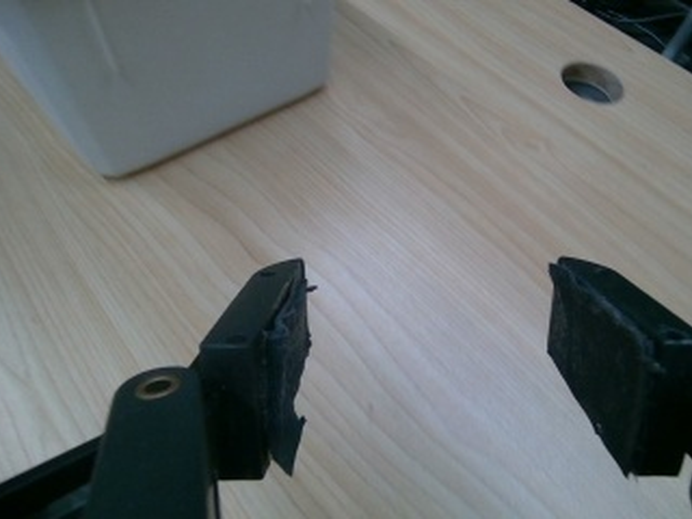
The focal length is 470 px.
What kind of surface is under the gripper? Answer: A light wood-grain tabletop.
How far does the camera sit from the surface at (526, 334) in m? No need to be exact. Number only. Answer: 0.23
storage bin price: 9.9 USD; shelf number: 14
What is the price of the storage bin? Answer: The storage bin costs 9.9 USD.
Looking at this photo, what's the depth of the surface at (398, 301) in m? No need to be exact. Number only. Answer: 0.24
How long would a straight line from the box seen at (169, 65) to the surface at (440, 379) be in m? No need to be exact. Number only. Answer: 0.20
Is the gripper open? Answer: Yes, it's open.
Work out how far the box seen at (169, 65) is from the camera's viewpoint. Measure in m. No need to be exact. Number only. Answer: 0.23
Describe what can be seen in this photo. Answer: Two black gripper fingers with worn, ragged pads reach in from the bottom of the view, held apart with nothing between them. Below them is a light wood-grain surface with a round hole near the upper right. Part of a pale grey container stands at the upper left, and some dark cables show in the top right corner.
